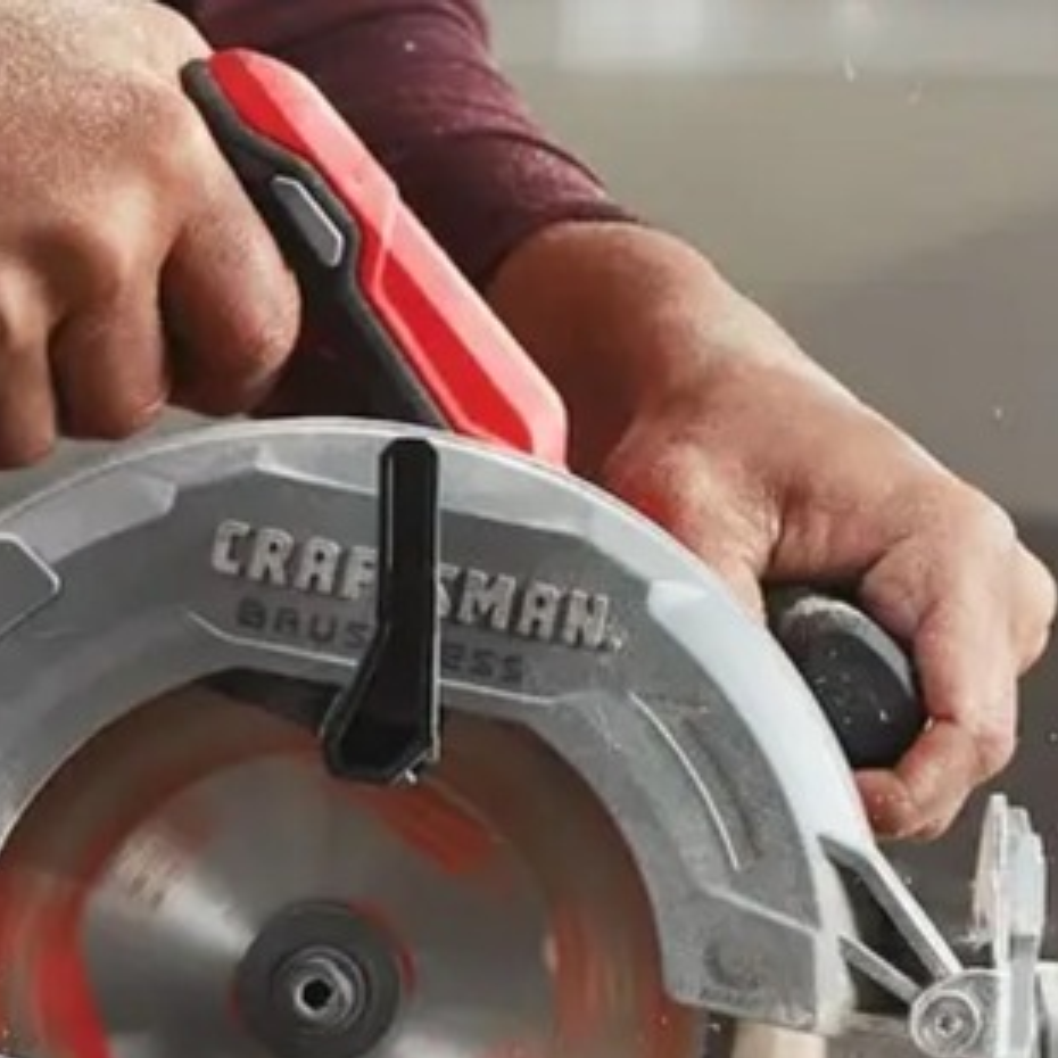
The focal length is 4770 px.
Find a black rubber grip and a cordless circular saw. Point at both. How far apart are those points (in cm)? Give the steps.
Black rubber grip: pixel (851, 674), depth ≈ 106.3 cm
Cordless circular saw: pixel (216, 790), depth ≈ 102.7 cm
Difference across the image ≈ 14.6 cm
Depth difference = 106.3 − 102.7 = 3.6 cm
Total distance = √(difference across the image² + depth difference²) = √(14.6² + 3.6²) = 15.0 cm
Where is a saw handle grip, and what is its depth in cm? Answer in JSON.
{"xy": [370, 271], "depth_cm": 103.2}
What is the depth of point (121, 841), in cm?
102.9
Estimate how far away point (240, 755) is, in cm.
102.7
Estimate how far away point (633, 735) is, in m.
1.000
